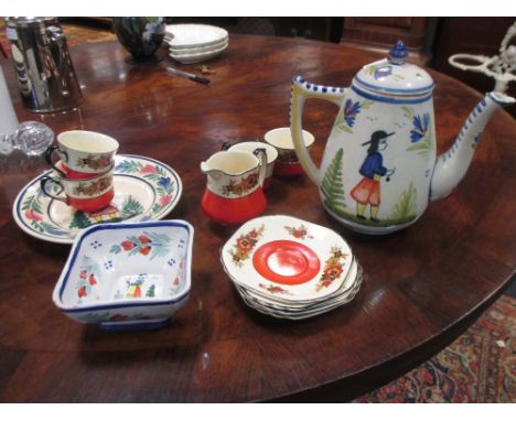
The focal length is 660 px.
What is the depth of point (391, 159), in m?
0.683
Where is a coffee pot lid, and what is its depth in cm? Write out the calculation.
Location: (395, 75)
Endpoints: (357, 73), (432, 79)
Size in the image = √((432 - 357)² + (79 - 73)²) = 75 px
Actual size ≈ 7.7 cm
Depth = focal length · actual size / size in the image = 660 · 7.7 / 75 = 67.8 cm
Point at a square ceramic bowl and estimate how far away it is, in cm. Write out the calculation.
Location: (127, 274)
Endpoints: (53, 300), (191, 251)
Size in the image = √((191 - 53)² + (300 - 251)²) = 146 px
Actual size ≈ 15.4 cm
Depth = focal length · actual size / size in the image = 660 · 15.4 / 146 = 69.6 cm
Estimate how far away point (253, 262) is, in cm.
69.4
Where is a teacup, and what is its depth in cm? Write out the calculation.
Location: (81, 190)
Endpoints: (41, 187), (114, 192)
Size in the image = √((114 - 41)² + (192 - 187)²) = 73 px
Actual size ≈ 8.5 cm
Depth = focal length · actual size / size in the image = 660 · 8.5 / 73 = 76.8 cm
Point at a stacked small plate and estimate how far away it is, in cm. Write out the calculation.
Location: (291, 267)
Endpoints: (221, 250), (361, 282)
Size in the image = √((361 - 221)² + (282 - 250)²) = 144 px
Actual size ≈ 15.1 cm
Depth = focal length · actual size / size in the image = 660 · 15.1 / 144 = 69.2 cm
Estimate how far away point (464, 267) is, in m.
0.709
